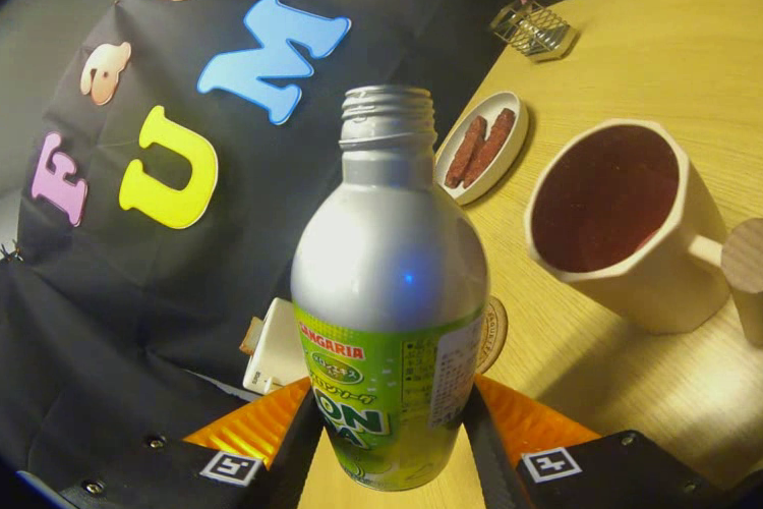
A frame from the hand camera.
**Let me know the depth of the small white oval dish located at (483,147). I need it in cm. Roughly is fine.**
It's roughly 43 cm from the lens.

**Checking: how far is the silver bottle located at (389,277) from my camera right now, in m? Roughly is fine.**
The silver bottle located at (389,277) sits about 0.08 m away.

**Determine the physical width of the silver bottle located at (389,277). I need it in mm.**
My estimate is 56 mm.

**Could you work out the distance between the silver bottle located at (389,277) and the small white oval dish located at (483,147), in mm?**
Roughly 410 mm.

